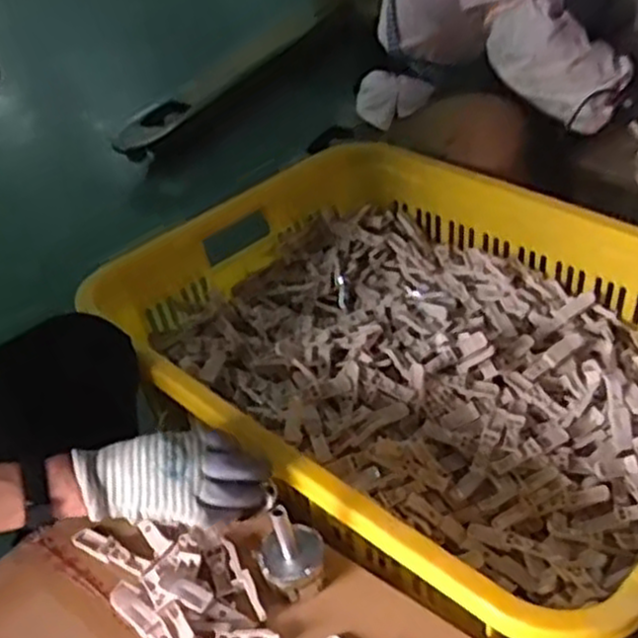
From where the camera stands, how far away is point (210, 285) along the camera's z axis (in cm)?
122.5

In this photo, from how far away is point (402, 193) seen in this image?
1353 mm

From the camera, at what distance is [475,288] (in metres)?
1.17

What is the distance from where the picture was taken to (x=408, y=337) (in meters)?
1.08

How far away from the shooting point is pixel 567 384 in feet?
3.24

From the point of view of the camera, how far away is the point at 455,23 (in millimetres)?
1398

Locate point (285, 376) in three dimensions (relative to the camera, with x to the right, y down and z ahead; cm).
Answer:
(-4.3, 8.1, 102.2)

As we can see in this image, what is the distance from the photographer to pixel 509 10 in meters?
1.27

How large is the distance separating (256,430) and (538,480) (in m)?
0.34

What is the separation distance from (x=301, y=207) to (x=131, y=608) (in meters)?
0.78

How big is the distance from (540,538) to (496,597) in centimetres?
24.0

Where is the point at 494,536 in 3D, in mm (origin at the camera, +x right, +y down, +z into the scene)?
(199, 248, 840)

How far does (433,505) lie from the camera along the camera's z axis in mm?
870

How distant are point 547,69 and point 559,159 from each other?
0.25 metres

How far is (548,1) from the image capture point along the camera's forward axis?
4.122 feet

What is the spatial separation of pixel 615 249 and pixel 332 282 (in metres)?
0.41

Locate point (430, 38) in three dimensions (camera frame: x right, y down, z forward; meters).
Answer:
(0.195, -0.468, 1.466)
